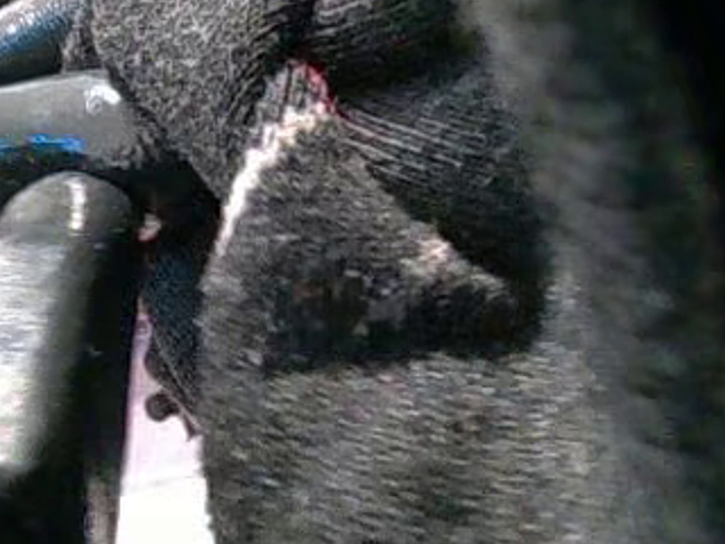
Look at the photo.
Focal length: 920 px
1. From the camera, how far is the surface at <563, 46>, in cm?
Around 6.8 centimeters.
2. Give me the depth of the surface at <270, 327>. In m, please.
Close to 0.065 meters.
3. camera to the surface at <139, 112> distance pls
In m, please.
Close to 0.079 meters.
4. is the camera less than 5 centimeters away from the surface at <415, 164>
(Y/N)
N
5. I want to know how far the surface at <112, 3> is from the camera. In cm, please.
Roughly 8.0 centimeters from the viewpoint.
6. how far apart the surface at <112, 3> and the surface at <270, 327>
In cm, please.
Estimated: 3.6 centimeters.
